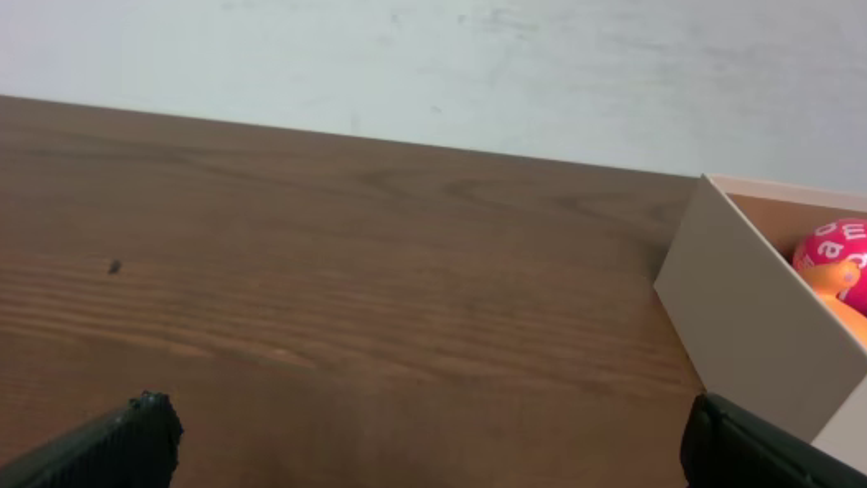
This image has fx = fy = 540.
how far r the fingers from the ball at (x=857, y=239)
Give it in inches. Estimated at 14.2 inches.
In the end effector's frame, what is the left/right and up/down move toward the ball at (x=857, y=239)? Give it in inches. You'd move 10.7 inches right and 3.0 inches down.
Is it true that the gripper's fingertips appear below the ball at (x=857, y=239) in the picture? Yes.
